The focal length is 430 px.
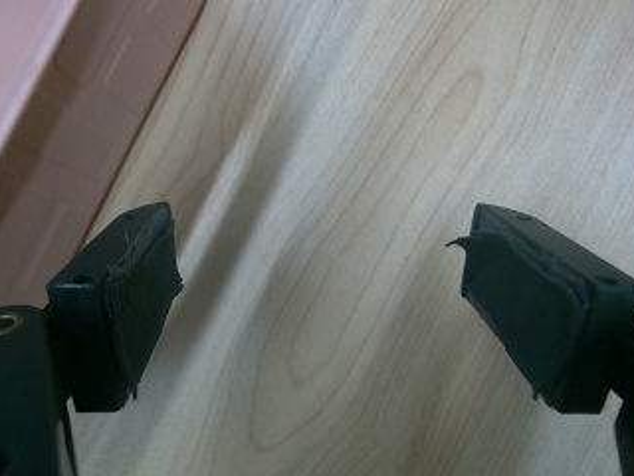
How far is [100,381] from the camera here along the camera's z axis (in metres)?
0.071

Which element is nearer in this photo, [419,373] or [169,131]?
[419,373]

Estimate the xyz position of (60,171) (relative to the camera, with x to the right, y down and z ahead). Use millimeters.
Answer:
(-71, -18, 115)

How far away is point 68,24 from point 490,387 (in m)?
0.139

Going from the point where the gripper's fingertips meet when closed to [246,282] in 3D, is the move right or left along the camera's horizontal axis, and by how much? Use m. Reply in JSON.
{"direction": "left", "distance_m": 0.024}

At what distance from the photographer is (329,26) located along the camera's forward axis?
13.9cm

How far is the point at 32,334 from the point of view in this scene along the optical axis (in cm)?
6.3

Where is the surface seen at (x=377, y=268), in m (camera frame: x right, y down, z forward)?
(0.017, 0.009, 0.126)

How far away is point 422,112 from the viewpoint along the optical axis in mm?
131

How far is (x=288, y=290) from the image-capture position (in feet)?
0.420

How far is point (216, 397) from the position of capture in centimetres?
12.6

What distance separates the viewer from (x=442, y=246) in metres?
0.124

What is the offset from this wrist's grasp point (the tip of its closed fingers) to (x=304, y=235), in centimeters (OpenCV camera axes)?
(-0.7, -0.3, 1.8)

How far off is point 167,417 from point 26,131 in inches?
3.48

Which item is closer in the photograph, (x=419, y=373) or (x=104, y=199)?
(x=419, y=373)

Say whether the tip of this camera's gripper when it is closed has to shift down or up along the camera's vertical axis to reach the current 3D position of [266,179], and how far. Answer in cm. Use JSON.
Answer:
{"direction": "up", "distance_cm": 2.0}

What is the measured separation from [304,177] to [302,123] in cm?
1.7

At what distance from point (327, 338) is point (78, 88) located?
0.096 meters

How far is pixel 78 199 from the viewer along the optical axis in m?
0.126

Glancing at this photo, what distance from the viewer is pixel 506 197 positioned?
0.124 meters

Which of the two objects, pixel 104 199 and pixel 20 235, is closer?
pixel 20 235

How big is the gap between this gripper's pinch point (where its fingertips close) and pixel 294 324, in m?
0.029

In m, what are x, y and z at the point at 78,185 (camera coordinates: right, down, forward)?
(-0.071, -0.016, 0.124)

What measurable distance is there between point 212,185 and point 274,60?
4.6 cm

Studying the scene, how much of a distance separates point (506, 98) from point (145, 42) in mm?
108
